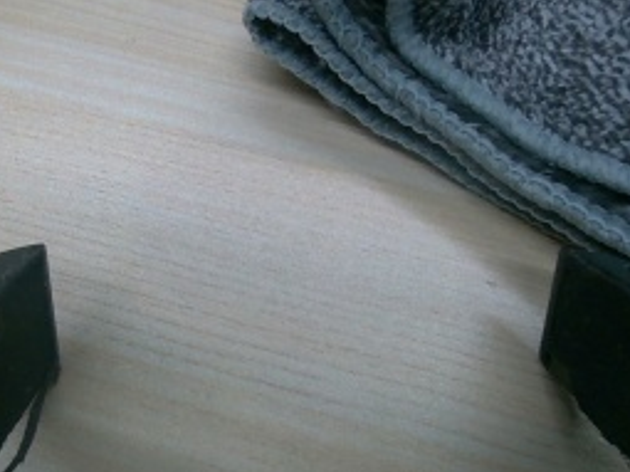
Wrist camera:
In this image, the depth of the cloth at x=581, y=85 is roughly 4 inches.
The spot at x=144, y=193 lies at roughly 4 inches from the camera.
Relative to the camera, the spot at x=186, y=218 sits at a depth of 4 inches.
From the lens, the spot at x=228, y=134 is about 5 inches away.
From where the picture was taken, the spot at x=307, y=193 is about 5 inches away.
